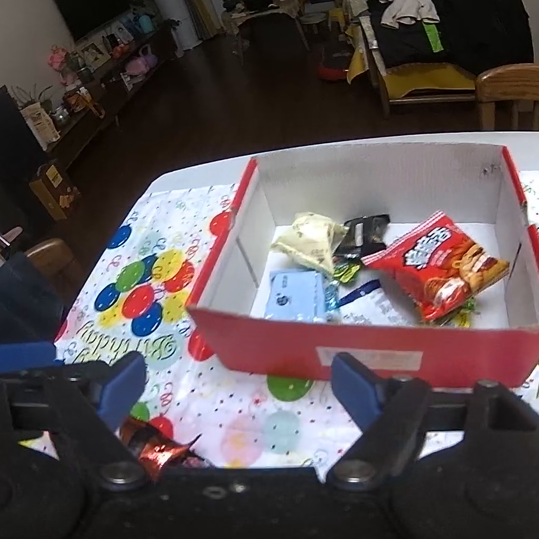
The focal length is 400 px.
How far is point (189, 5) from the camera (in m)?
3.934
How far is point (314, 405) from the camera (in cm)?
32.7
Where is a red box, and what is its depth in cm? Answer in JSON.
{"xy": [470, 182], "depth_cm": 35.9}
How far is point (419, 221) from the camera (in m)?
0.420
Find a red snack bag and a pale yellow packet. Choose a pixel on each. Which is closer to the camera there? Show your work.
Red snack bag: at (438, 266), depth ~ 30.5 cm
Pale yellow packet: at (312, 239), depth ~ 39.8 cm
Compare the depths: 30.5 < 39.8
Answer: red snack bag
